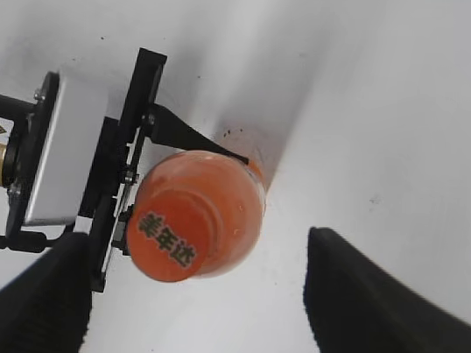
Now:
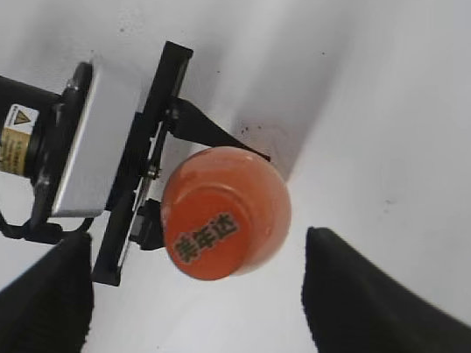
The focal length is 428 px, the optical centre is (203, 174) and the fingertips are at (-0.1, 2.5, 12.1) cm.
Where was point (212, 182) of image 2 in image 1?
[175, 188]
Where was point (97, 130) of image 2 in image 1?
[65, 138]
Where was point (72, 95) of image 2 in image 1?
[40, 105]
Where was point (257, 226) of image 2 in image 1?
[221, 228]
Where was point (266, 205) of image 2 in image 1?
[231, 209]
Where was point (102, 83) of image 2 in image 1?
[68, 92]
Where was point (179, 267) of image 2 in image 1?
[142, 270]
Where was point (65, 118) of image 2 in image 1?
[35, 128]
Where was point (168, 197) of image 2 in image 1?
[139, 202]
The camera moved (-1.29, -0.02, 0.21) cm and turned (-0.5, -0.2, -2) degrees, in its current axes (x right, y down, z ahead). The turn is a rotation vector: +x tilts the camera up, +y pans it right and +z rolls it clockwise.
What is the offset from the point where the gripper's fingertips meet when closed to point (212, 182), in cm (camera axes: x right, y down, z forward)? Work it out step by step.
Same point in image 1: (175, 188)
Lens distortion: small
With the camera's turn undone = (175, 188) rotated by (0.5, 0.2, 2) degrees = (176, 183)
Parallax in x = 176 - 212 = -36 px
Pixels from centre = 176 - 203 = -27 px
Depth = (focal length * move right - pixels from centre * move ahead) / parallax = (428 * (-1.29) - (-27) * 0.21) / (-36) = (-552.12 - (-5.67)) / (-36) = -546.45 / (-36) = 15.2 cm
Right of the camera = (x - centre x) * depth / focal length = (212 - 203) * 15.2 / 428 = 0.3 cm
Down from the camera = (y - centre y) * depth / focal length = (182 - 174) * 15.2 / 428 = 0.3 cm
From the fingertips = (right, down, depth) - fingertips = (0.3, 0.3, 15.2) - (-0.1, 2.5, 12.1) = (0.4, -2.2, 3.1) cm
Between the fingers? no
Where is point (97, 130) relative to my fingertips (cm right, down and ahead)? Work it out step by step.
Same point in image 1: (65, 138)
Lens distortion: small
With the camera's turn undone = (65, 138) rotated by (0.5, 0.2, 2) degrees = (68, 130)
Parallax in x = 68 - 97 = -29 px
Pixels from centre = 68 - 203 = -135 px
Depth = (focal length * move right - pixels from centre * move ahead) / parallax = (428 * (-1.29) - (-135) * 0.21) / (-29) = (-552.12 - (-28.35)) / (-29) = -523.77 / (-29) = 18.1 cm
Right of the camera = (x - centre x) * depth / focal length = (97 - 203) * 18.1 / 428 = -4.5 cm
Down from the camera = (y - centre y) * depth / focal length = (130 - 174) * 18.1 / 428 = -1.9 cm
From the fingertips = (right, down, depth) - fingertips = (-4.5, -1.9, 18.1) - (-0.1, 2.5, 12.1) = (-4.4, -4.4, 6.0) cm
Between the fingers? no
